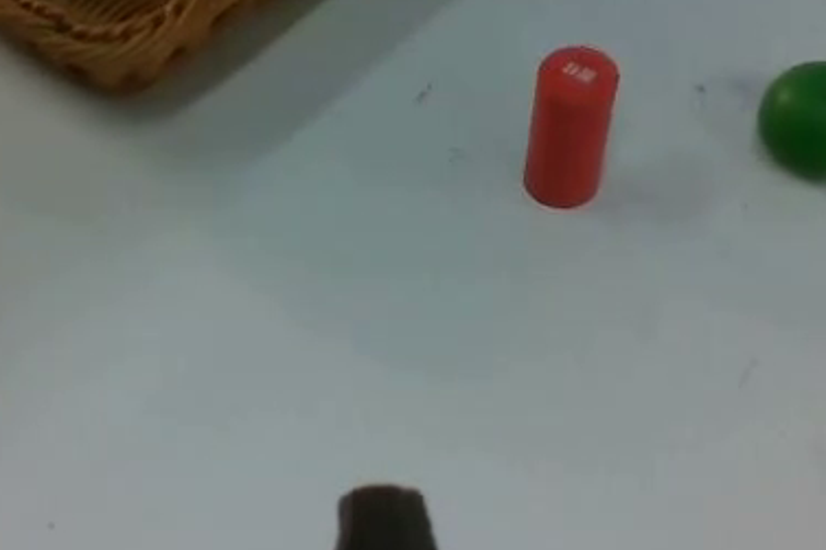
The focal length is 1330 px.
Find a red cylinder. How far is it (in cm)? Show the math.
Location: (577, 79)
Endpoints: (531, 120), (607, 133)
Span in the image = √((607 - 531)² + (133 - 120)²) = 77 px
Actual span ≈ 2.7 cm
Distance = focal length · actual span / span in the image = 1330 · 2.7 / 77 = 46.6 cm
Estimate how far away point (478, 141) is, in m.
0.54
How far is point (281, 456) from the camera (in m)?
0.45
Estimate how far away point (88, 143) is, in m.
0.55
